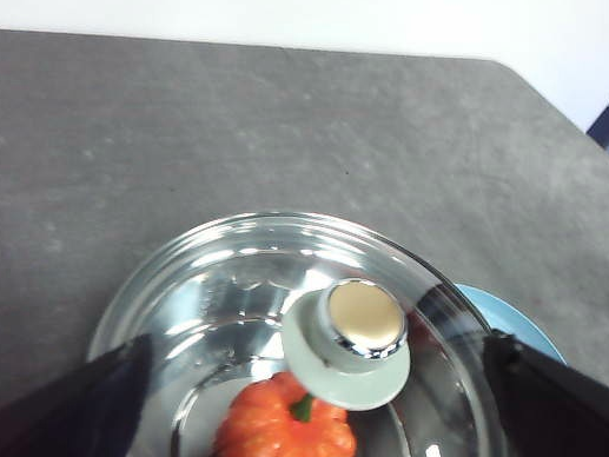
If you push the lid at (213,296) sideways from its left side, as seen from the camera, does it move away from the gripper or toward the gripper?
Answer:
Toward the gripper
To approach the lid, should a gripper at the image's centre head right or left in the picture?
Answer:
Left
